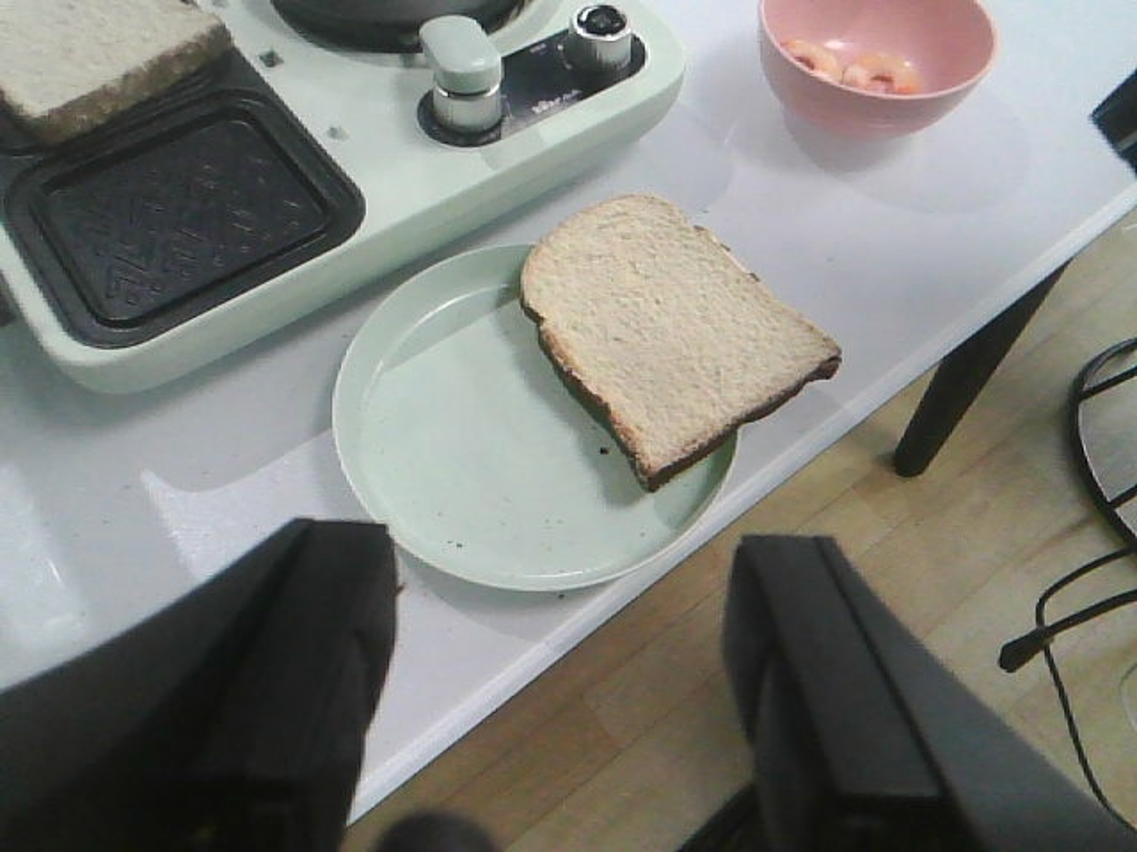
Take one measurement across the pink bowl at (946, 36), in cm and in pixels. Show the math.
Actual size ≈ 12.0 cm
Edge pixels: (764, 69), (988, 69)
Apparent size = 988 - 764 = 224 px
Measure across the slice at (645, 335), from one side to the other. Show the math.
Actual size ≈ 10.1 cm
Edge pixels: (575, 387), (740, 267)
Apparent size = sqrt((740 - 575)^2 + (387 - 267)^2) = 204 px
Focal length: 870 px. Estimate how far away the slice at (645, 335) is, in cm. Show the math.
Depth = focal length * actual size / apparent size = 870 * 10.1 / 204 = 43.1 cm
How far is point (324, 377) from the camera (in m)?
0.424
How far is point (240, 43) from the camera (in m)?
0.462
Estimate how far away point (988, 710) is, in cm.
8.0
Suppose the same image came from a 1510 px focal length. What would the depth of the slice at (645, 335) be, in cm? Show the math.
Depth = focal length * actual size / apparent size = 1510 * 10.1 / 204 = 74.8 cm
